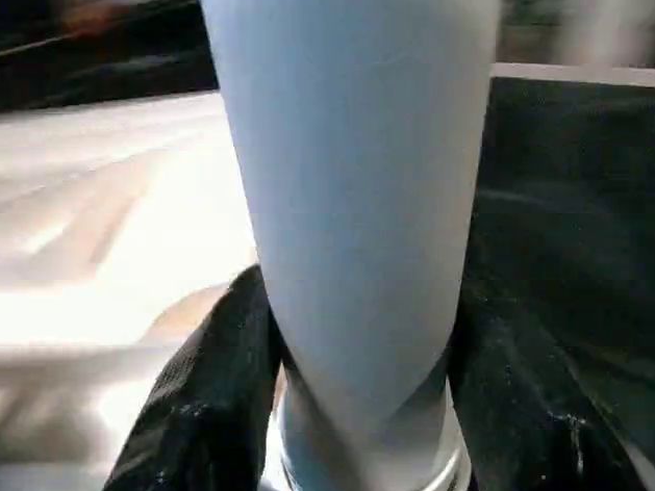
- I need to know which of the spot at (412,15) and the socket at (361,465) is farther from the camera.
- The socket at (361,465)
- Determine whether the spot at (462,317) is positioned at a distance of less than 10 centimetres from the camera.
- Yes
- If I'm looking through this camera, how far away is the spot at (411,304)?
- Approximately 6.1 centimetres
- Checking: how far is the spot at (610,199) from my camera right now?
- Approximately 22.6 centimetres
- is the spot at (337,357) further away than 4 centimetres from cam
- Yes
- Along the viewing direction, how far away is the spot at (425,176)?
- Approximately 5.1 centimetres
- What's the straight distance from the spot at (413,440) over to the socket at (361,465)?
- Approximately 1.2 centimetres
